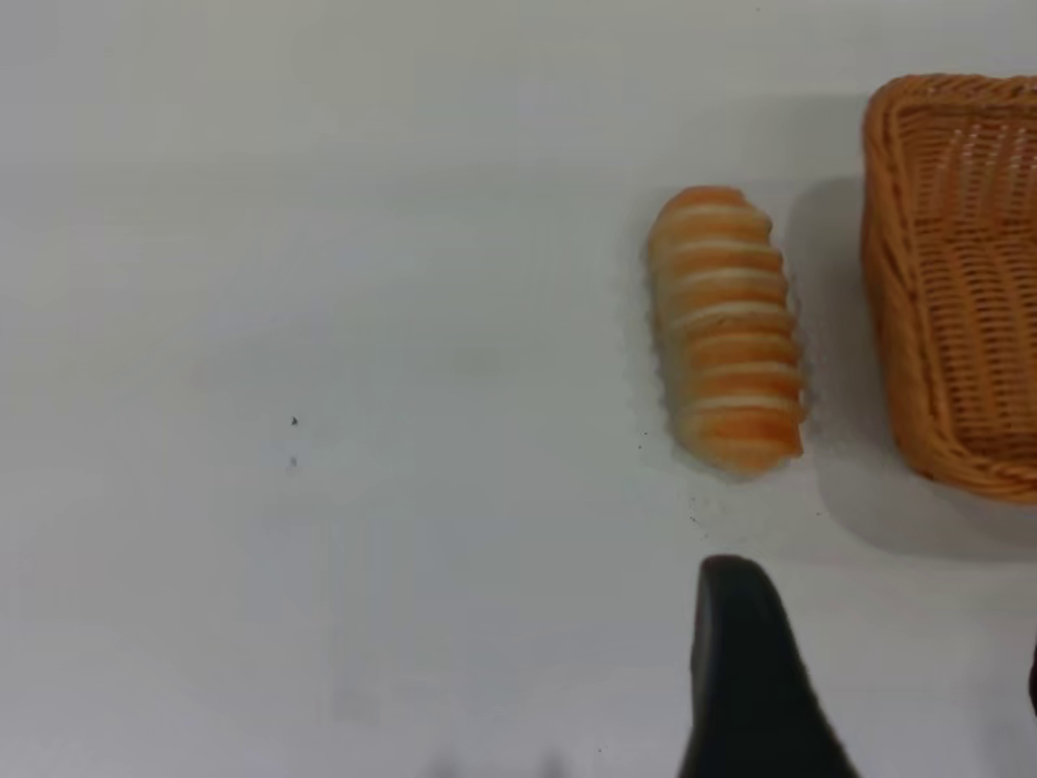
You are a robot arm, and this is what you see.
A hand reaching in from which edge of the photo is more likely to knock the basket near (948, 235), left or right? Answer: Right
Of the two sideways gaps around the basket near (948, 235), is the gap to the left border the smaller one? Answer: No
